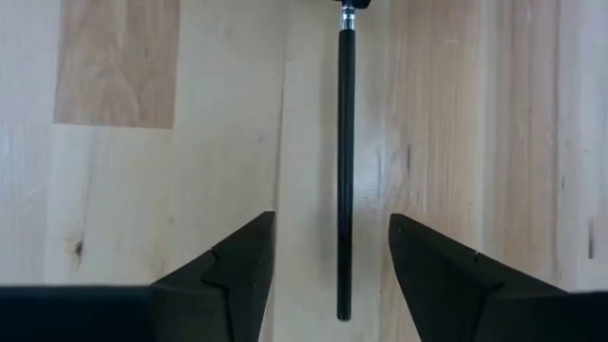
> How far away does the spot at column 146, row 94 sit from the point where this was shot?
around 123 mm
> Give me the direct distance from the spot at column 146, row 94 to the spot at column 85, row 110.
around 25 mm
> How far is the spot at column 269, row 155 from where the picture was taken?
around 126 mm
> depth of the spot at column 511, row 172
around 132 mm
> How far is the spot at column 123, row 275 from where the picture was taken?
around 121 mm
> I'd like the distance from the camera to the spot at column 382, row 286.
around 128 mm
